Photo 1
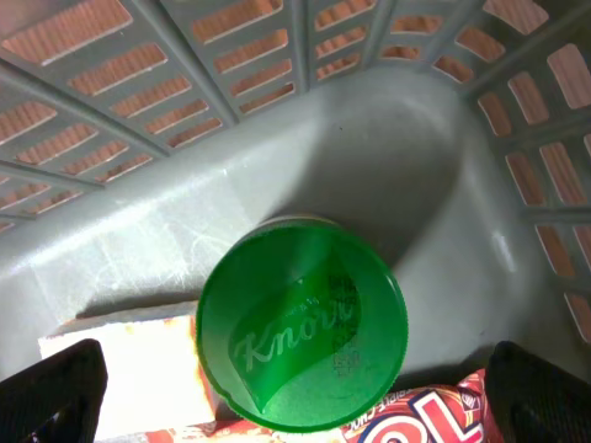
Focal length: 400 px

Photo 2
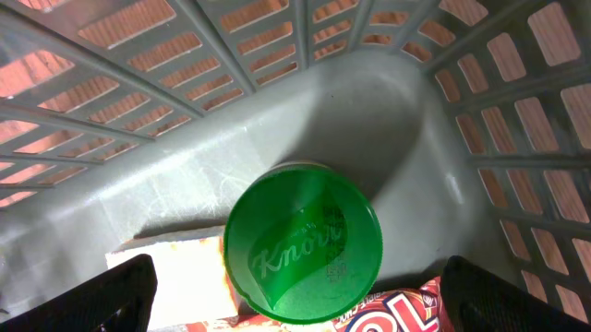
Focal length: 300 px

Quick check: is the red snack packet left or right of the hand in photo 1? right
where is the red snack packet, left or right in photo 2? right
